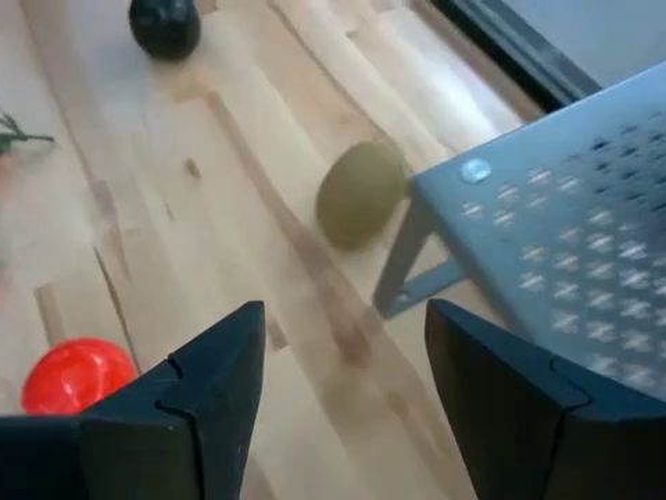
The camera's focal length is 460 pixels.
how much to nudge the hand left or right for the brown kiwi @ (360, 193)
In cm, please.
1.8 centimeters to the right.
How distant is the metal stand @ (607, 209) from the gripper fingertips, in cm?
The fingertips are 11.7 centimeters from the metal stand @ (607, 209).
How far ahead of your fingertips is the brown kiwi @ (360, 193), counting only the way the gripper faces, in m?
Around 0.178 meters to go.
